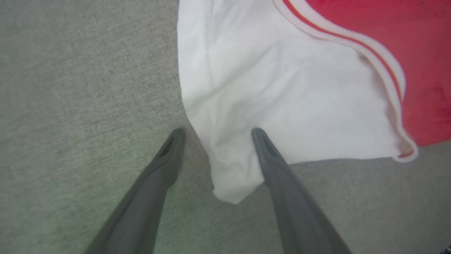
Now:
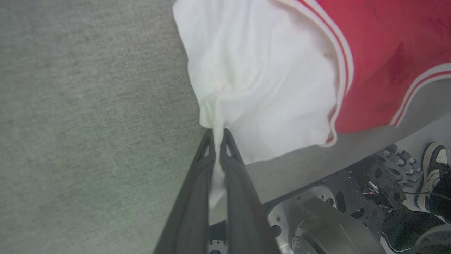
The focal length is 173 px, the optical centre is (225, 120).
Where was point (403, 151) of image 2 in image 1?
out of view
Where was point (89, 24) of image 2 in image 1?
[77, 198]
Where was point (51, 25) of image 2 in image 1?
[46, 202]
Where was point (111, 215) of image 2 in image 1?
out of view
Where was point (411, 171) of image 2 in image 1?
out of view
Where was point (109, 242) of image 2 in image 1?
out of view
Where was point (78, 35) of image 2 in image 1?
[68, 209]
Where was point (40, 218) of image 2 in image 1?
out of view
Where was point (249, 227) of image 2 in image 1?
on the gripper
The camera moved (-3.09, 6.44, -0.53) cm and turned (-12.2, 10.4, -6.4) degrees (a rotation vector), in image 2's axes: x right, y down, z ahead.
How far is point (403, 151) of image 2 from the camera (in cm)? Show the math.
In image 1: out of view, so can't triangulate
Estimated depth ≈ 38.5 cm
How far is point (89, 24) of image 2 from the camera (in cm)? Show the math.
In image 1: (77, 198)
Lens distortion: too large to triangulate
Estimated depth ≈ 8.7 cm
